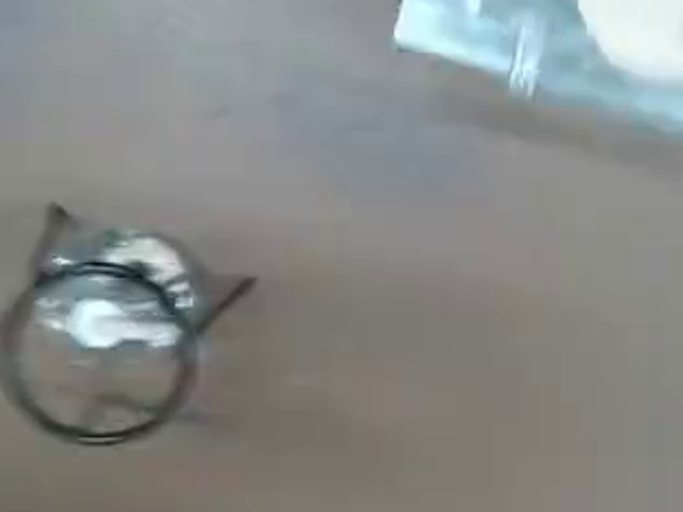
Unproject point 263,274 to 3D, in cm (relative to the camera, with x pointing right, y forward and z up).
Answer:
(-4.5, 48.2, -1.1)

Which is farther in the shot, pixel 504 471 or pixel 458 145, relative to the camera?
pixel 504 471

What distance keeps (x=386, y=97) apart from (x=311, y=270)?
0.344ft

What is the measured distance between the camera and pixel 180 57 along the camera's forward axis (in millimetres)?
458

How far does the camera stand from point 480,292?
497mm

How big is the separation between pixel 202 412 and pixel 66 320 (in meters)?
0.160

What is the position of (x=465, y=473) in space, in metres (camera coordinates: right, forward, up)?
(0.074, 0.514, -0.133)

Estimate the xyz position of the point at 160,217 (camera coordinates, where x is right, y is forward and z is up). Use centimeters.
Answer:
(-10.2, 47.0, 2.1)

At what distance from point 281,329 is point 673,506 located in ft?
0.887

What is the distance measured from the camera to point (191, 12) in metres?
0.455

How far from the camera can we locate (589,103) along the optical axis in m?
0.486

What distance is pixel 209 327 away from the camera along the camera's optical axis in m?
0.483

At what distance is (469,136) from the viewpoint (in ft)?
1.581

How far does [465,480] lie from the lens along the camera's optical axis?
515 millimetres

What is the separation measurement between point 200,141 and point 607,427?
0.973 feet

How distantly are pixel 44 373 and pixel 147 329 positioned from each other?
156mm

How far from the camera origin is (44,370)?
1.564ft

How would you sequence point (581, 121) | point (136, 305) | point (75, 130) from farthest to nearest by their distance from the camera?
point (581, 121) → point (75, 130) → point (136, 305)

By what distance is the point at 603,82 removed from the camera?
0.479m

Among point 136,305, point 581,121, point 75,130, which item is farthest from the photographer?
point 581,121

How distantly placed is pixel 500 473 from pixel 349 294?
146mm

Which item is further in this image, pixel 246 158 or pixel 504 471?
pixel 504 471
